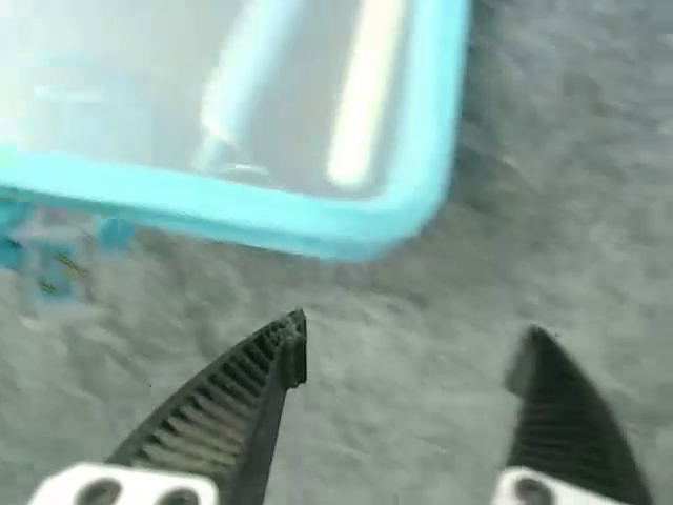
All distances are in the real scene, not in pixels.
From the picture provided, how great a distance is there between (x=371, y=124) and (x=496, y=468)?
0.472 feet

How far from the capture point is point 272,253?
7.13 inches

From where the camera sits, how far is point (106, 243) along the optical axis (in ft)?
0.606

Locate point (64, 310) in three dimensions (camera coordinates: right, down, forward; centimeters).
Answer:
(-11.3, 2.3, 19.1)

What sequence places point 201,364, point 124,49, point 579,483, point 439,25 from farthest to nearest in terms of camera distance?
point 201,364
point 124,49
point 439,25
point 579,483

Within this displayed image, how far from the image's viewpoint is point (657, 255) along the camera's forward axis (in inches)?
6.84

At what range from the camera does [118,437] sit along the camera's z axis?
20.1cm

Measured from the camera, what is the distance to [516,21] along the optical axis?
0.162 meters

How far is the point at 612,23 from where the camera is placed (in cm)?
16.0

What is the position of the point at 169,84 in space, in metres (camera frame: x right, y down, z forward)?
(-0.063, -0.060, 0.171)

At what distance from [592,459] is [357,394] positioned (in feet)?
0.383

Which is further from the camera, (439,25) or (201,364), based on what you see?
(201,364)

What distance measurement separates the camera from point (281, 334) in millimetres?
119

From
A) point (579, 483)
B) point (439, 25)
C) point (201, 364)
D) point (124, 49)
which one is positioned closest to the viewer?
point (579, 483)

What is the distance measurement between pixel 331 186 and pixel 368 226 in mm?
55

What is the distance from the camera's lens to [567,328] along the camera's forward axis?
0.592 ft

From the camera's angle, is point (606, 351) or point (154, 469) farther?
point (606, 351)

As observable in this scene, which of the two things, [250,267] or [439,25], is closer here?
[439,25]

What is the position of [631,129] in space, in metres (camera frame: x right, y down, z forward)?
(0.099, -0.043, 0.166)

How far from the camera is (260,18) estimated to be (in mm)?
165

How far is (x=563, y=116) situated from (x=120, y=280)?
176 mm

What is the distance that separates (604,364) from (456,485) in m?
0.076
